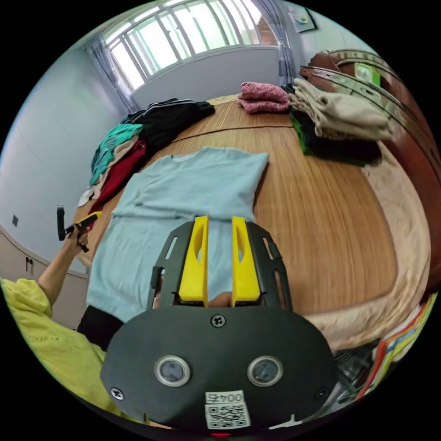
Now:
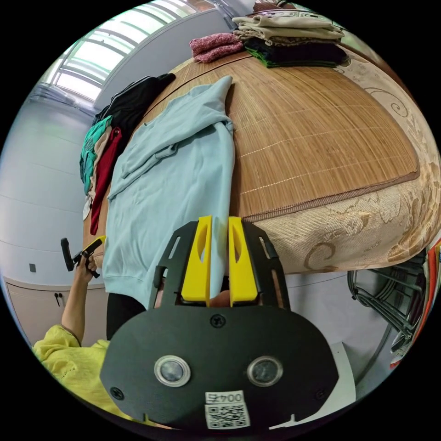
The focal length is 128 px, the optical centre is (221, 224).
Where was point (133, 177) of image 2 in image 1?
[146, 214]
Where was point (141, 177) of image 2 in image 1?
[155, 221]
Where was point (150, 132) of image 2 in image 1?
[176, 175]
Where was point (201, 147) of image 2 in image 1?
[223, 235]
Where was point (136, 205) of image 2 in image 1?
[143, 247]
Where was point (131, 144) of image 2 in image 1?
[152, 170]
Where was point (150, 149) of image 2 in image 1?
[173, 202]
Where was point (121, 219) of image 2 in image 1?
[124, 248]
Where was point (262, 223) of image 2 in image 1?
hidden
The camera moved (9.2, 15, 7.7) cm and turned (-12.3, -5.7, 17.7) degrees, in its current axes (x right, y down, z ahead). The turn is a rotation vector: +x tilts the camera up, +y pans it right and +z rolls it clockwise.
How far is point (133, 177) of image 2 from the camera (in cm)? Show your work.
Same point in image 1: (146, 214)
Lens distortion: too large to triangulate
Estimated depth ≈ 47.5 cm
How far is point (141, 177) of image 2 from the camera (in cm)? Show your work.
Same point in image 1: (155, 221)
Lens distortion: too large to triangulate
Estimated depth ≈ 45.5 cm
